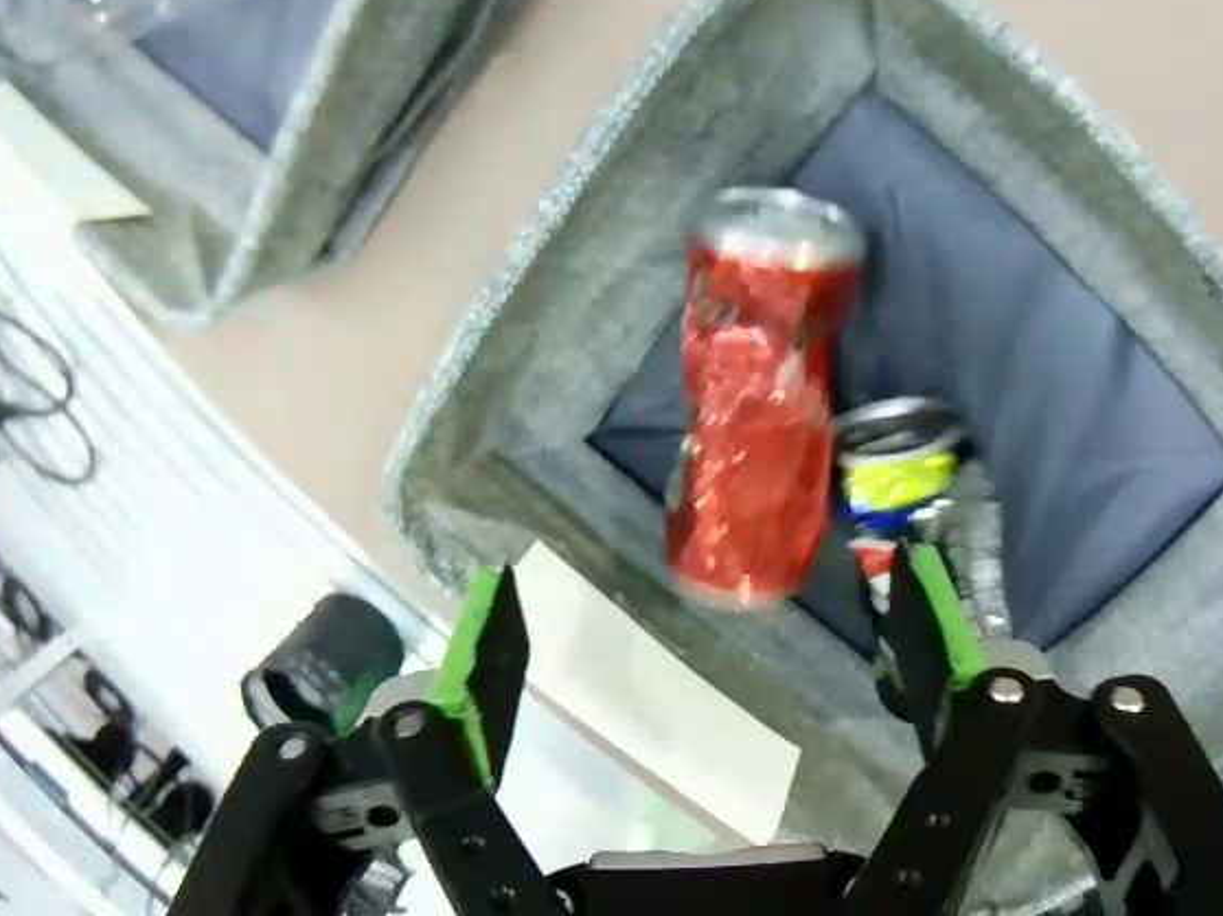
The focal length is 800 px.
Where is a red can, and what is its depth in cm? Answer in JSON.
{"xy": [757, 397], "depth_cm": 21.9}
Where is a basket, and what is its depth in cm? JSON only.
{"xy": [553, 345], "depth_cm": 27.6}
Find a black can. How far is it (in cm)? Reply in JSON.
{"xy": [910, 489], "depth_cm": 25.2}
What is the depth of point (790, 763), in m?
0.272
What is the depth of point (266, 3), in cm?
26.7
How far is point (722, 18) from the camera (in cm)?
16.1
